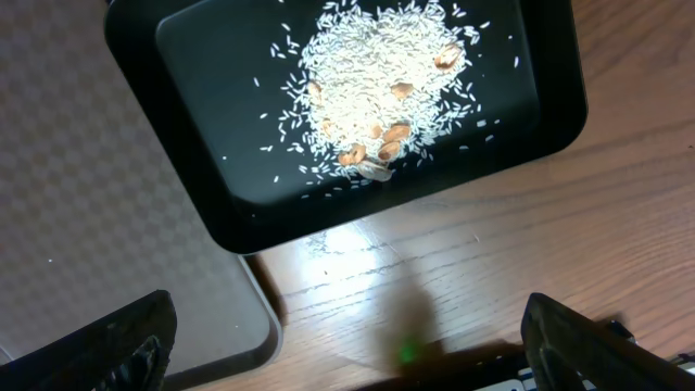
lateral move to align with the black tray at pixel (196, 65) ... 11.0 centimetres to the left
forward gripper travel left to the black tray ... 20.0 centimetres
